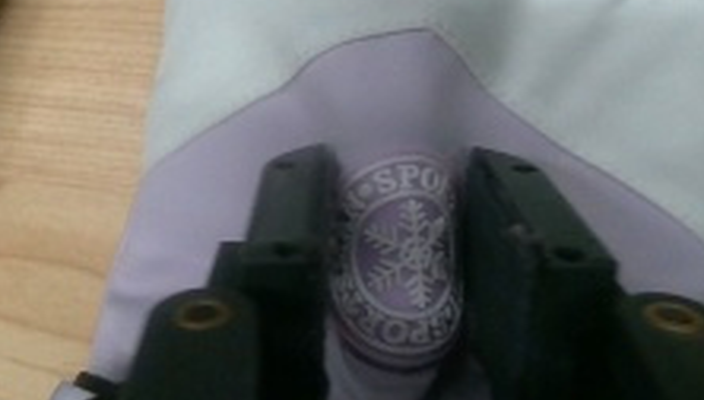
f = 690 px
[INFO] true distance the spot at <404, 122> to the spot at <188, 230>: 39 mm
[INFO] depth at the spot at <420, 122>: 108 mm
[INFO] estimated depth of the spot at <299, 42>: 114 mm
[INFO] the spot at <404, 122> depth estimate: 107 mm
[INFO] distance camera to the spot at <610, 188>: 112 mm
